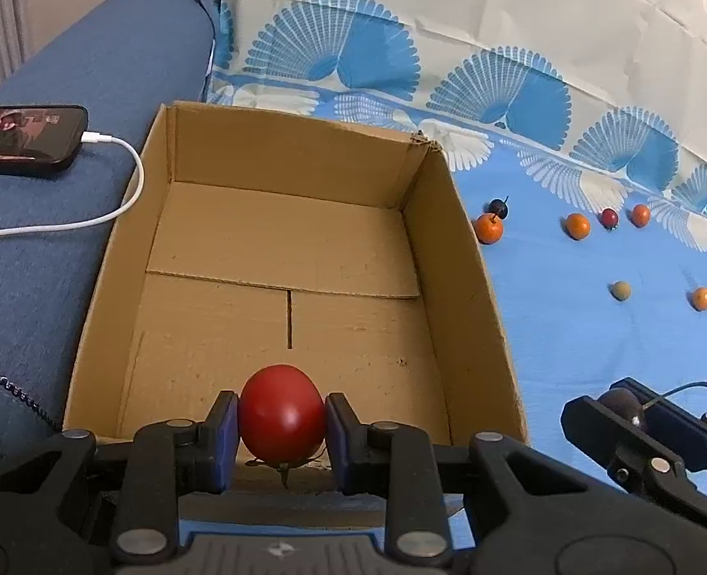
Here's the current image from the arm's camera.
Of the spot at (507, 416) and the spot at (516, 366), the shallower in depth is the spot at (507, 416).
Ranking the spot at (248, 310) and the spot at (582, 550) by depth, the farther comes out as the spot at (248, 310).
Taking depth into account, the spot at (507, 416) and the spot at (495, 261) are 31.2 cm apart.
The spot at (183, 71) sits 50.3 cm from the camera.
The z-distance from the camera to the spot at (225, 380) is 36.8 cm.
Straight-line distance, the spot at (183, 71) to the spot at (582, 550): 58.5 cm.
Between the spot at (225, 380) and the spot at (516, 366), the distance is 30.6 cm.
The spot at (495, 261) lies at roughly 58.6 cm from the camera.
